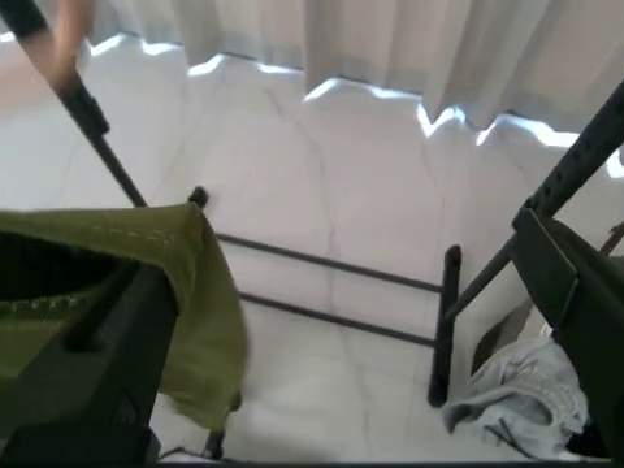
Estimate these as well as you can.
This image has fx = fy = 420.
(1) Quick one: depth of the point at [52, 187]?
[A] 4.0 feet [B] 2.4 feet [C] 1.5 feet [D] 0.9 feet
Solution: [A] 4.0 feet
(2) Can you tell how far the point at [271, 334] is from the camera?
[A] 6.8 feet [B] 9.8 feet [C] 4.8 feet [D] 3.3 feet
Solution: [D] 3.3 feet
(3) Is the point at [144, 66] nearer the camera than the point at [264, 178], or is it the reverse?
[A] the point at [144, 66] [B] the point at [264, 178]
Solution: [B] the point at [264, 178]
(4) How long would a straight line from the point at [271, 83] to the point at [52, 187] be?
[A] 2.4 feet [B] 4.5 feet
Solution: [A] 2.4 feet
